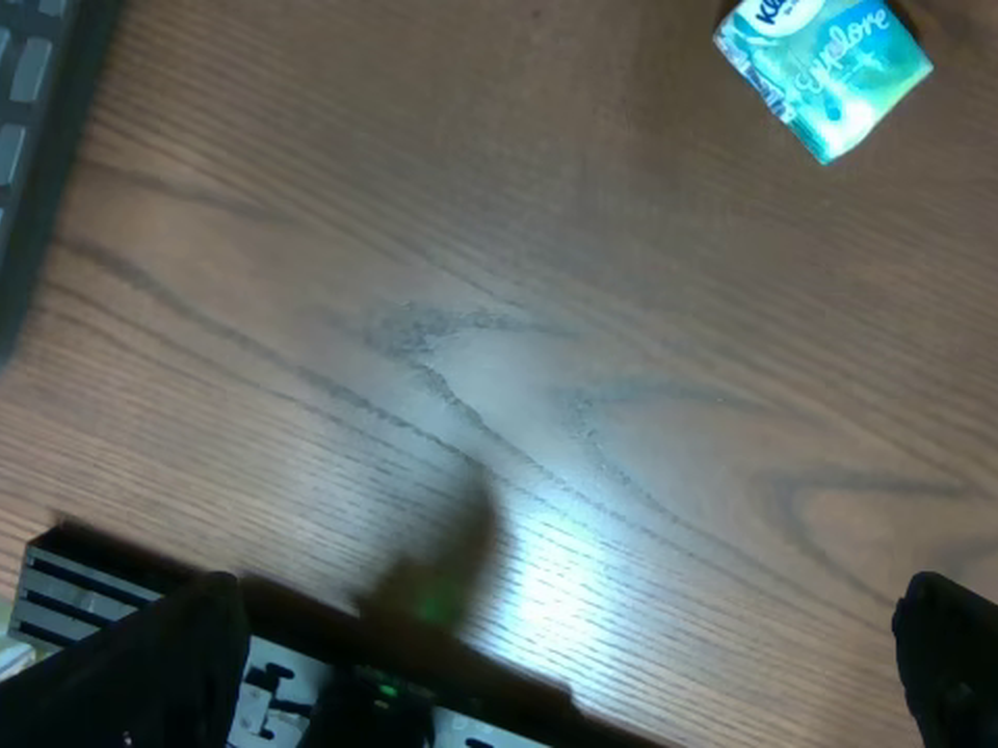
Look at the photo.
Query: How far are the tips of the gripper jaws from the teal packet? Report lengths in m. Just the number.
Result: 0.260
